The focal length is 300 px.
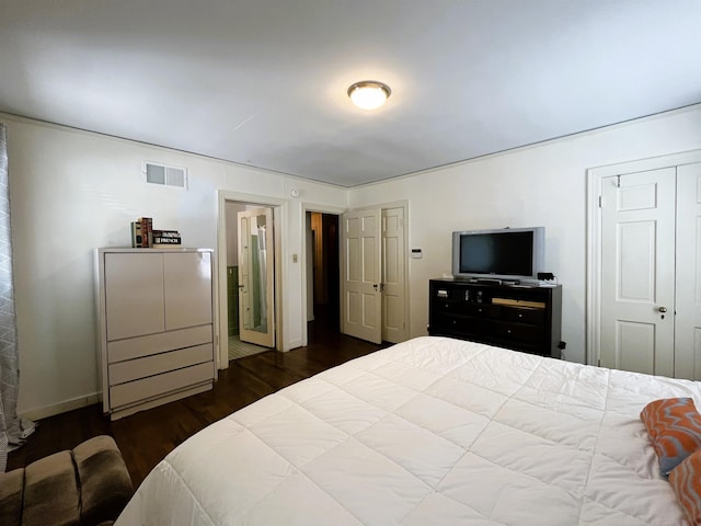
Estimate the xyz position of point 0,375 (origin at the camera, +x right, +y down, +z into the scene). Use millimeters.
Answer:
(-2494, 800, 2164)

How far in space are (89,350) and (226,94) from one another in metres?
2.56

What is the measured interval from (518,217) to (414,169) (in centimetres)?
141

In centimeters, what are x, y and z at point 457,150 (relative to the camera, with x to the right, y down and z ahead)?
(116, -122, 330)

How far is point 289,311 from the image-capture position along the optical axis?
427 cm

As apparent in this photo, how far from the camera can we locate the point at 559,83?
2037mm

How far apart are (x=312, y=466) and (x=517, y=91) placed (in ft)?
8.30

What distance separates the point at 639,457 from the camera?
3.10 ft

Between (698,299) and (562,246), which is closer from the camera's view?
(698,299)

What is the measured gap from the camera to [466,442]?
3.40ft

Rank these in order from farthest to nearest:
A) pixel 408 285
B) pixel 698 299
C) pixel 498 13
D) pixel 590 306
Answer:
pixel 408 285 → pixel 590 306 → pixel 698 299 → pixel 498 13

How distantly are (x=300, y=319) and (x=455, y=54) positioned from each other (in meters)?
3.62

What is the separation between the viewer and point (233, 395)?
2.94m

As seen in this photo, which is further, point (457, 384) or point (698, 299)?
point (698, 299)

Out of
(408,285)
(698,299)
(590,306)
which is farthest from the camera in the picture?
(408,285)

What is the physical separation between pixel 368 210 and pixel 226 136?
227 centimetres

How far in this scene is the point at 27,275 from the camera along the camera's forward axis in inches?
97.0

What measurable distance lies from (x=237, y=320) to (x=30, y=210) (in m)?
3.12

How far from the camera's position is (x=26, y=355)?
8.10 ft

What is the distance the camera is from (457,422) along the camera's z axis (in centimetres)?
115

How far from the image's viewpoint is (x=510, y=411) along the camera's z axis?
123 cm

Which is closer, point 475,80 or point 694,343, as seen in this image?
point 475,80

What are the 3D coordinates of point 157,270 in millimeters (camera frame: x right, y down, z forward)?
(-1709, 63, 2684)
